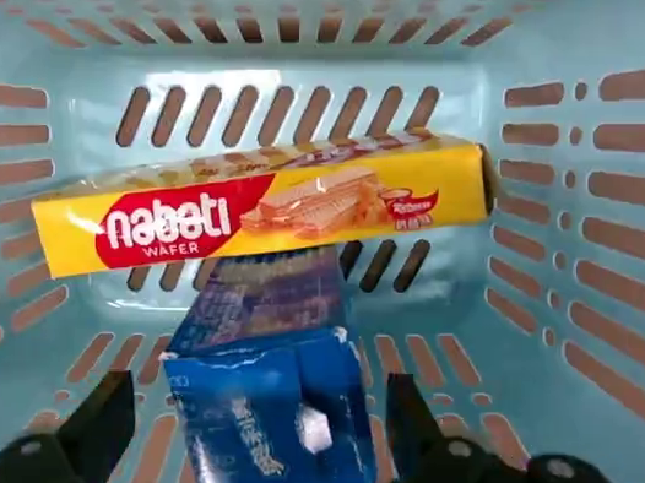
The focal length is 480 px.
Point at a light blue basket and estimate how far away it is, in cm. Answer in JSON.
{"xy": [580, 113], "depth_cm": 20.4}
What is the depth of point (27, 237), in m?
0.256
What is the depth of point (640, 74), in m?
0.172
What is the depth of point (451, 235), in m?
0.302
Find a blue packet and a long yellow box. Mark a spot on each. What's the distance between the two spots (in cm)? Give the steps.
Blue packet: pixel (274, 432), depth ≈ 13.6 cm
Long yellow box: pixel (261, 210), depth ≈ 20.5 cm
Gap across the image ≈ 6.7 cm
Depth gap = 20.5 - 13.6 = 6.9 cm
Total distance = √(gap across the image² + depth gap²) = √(6.7² + 6.9²) = 9.6 cm
